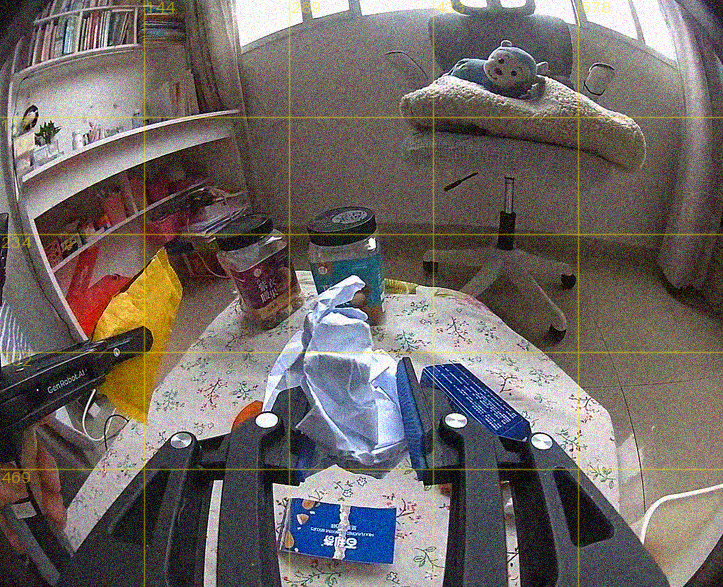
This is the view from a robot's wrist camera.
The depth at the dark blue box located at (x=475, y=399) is 23.9 centimeters.
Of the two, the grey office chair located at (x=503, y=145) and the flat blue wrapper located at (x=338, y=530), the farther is the grey office chair.
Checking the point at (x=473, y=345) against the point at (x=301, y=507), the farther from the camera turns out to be the point at (x=473, y=345).
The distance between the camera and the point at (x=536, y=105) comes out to 39.7 centimeters.
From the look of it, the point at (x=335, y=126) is 108.6 centimeters from the camera.
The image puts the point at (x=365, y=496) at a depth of 22.1 centimeters.
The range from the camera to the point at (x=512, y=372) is 33.6 centimeters.
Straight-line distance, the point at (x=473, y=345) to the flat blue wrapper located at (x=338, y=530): 28.6 centimeters.
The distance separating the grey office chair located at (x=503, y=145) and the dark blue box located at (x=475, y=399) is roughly 47.4 centimeters.
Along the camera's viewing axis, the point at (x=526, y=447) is 6.1 centimeters out.
